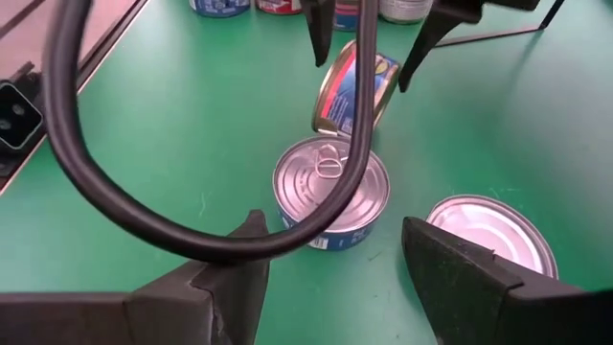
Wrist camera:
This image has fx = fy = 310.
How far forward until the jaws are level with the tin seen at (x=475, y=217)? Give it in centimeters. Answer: about 9.9 cm
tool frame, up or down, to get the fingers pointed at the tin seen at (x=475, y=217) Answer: down
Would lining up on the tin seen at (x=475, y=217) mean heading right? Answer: yes
